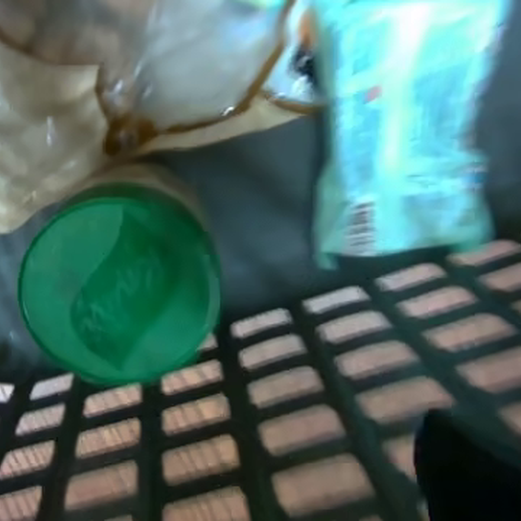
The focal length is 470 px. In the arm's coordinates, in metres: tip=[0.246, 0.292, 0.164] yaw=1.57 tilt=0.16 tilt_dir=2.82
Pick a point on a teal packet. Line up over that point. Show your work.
Teal packet: at (400, 130)
Spot straight below the gripper: (185, 311)
Gap right in the picture: about 0.090 m
Gap up in the picture: about 0.056 m
Picture right, in the arm's axes = (cos(yaw), sin(yaw)) = (cos(1.57), sin(1.57)) = (0.001, 1.000)
Picture up, in the arm's axes = (-sin(yaw), cos(yaw)) = (-1.000, 0.001)
Move = gap right * picture right + gap up * picture up = 0.090 * (0.001, 1.000) + 0.056 * (-1.000, 0.001) = (-0.056, 0.090) m
New position = tip + move = (0.246, 0.292) + (-0.056, 0.090) = (0.190, 0.382) m
Distance to move = sqrt((-0.056)^2 + 0.090^2) = 0.106 m
Already lined up (within 0.02 m)? 0.106 >= 0.02, so no
